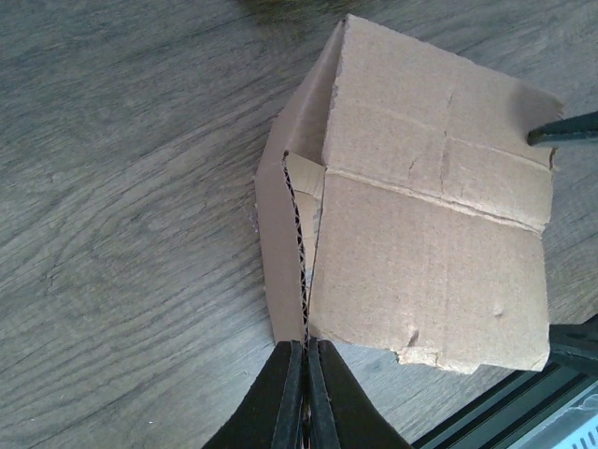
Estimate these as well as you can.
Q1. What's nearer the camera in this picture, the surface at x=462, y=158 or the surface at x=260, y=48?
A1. surface at x=462, y=158

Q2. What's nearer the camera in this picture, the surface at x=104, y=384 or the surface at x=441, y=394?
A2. surface at x=104, y=384

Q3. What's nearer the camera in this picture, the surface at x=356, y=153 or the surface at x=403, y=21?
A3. surface at x=356, y=153

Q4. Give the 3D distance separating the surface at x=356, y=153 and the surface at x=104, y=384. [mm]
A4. 280

